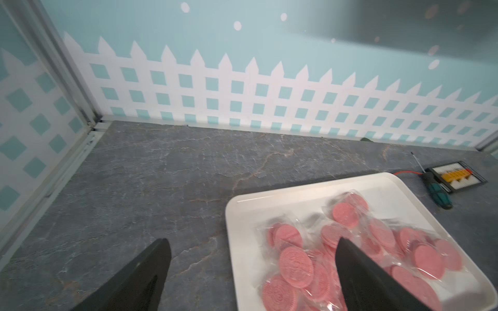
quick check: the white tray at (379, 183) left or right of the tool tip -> right
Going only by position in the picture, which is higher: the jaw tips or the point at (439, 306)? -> the jaw tips
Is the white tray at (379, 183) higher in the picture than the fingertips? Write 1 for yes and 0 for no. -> 1
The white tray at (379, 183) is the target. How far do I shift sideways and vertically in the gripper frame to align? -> right 29.2 cm; down 15.2 cm
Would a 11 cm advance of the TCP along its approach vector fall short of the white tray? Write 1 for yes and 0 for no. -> 1
